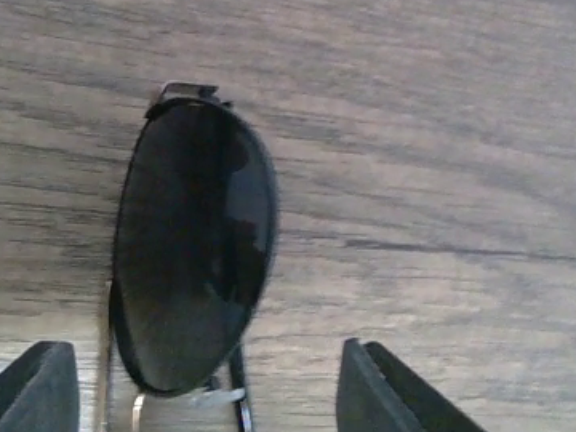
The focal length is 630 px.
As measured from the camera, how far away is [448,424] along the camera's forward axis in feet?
0.240

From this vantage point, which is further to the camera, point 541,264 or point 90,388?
point 541,264

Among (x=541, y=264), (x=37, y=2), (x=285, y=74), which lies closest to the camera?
(x=37, y=2)

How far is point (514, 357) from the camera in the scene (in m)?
0.189

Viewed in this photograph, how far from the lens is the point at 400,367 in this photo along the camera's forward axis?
8.8 cm

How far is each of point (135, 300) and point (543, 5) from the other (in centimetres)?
14.7

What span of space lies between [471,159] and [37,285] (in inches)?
4.79

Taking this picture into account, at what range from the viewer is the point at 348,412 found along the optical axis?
0.317 feet

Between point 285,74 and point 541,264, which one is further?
point 541,264

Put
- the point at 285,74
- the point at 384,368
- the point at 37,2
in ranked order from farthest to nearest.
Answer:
the point at 285,74 > the point at 37,2 > the point at 384,368

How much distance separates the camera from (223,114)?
11.6cm

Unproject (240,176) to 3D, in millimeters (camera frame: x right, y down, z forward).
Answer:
(-9, -7, 111)

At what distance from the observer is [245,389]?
0.160 metres

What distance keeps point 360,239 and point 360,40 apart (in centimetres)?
5.4

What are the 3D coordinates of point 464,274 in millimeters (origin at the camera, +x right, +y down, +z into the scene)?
(48, 16, 183)

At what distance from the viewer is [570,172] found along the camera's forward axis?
0.196 m

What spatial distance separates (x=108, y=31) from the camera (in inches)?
5.71

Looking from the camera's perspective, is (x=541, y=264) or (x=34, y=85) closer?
(x=34, y=85)

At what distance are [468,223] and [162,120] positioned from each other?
94 mm

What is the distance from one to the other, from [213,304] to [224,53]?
71 millimetres

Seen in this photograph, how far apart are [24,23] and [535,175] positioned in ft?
0.483

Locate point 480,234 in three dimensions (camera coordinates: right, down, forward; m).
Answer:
(0.053, 0.005, 0.185)

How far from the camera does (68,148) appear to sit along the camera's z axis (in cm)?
14.2
